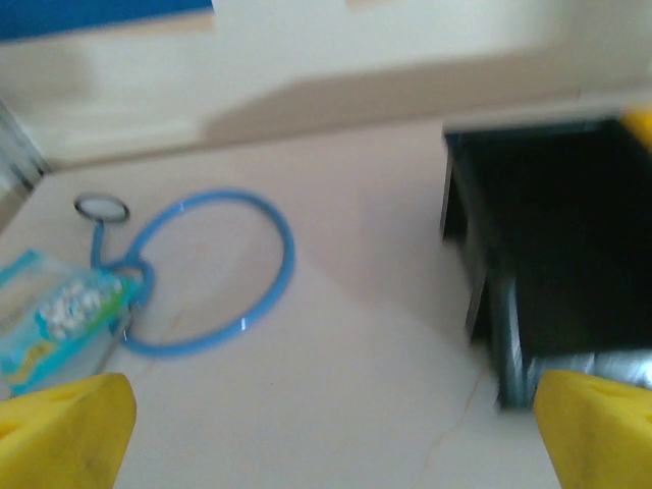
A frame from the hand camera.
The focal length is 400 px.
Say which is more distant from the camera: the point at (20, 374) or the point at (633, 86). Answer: The more distant is the point at (633, 86).
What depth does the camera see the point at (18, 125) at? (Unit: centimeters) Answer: Maybe 45.0 cm.
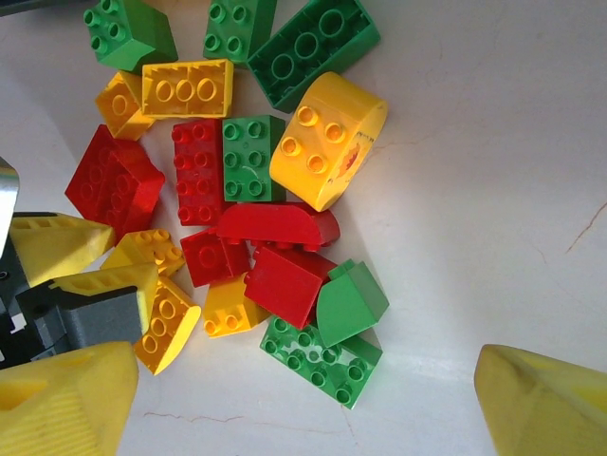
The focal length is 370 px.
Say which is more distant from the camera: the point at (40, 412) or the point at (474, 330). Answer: The more distant is the point at (474, 330).
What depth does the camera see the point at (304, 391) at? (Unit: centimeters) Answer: Maybe 23.5 cm.
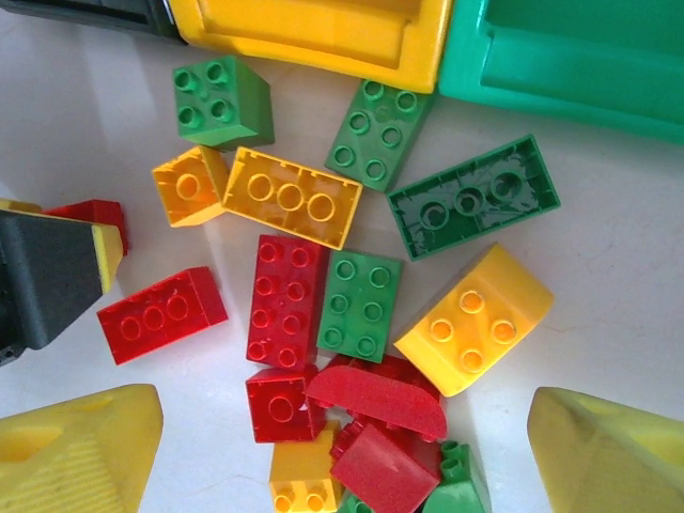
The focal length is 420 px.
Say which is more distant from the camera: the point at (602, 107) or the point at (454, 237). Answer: The more distant is the point at (454, 237).
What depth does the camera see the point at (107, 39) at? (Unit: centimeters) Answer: Maybe 24.3 cm.
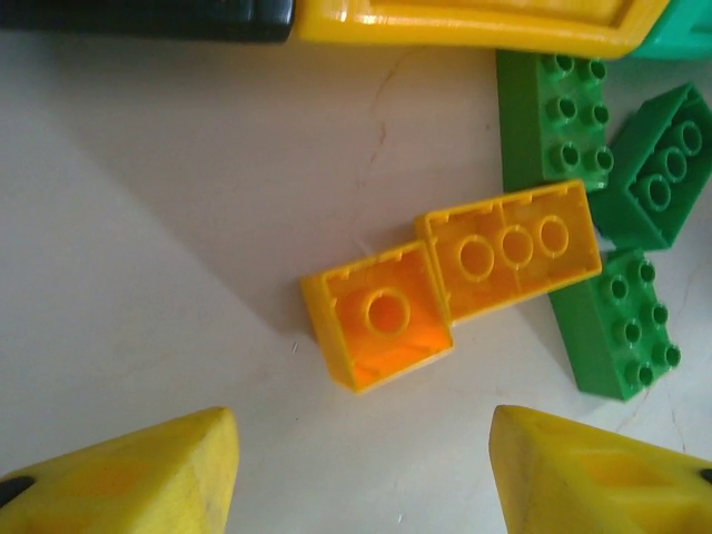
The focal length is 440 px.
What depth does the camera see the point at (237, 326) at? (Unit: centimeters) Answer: Maybe 12.0 cm.
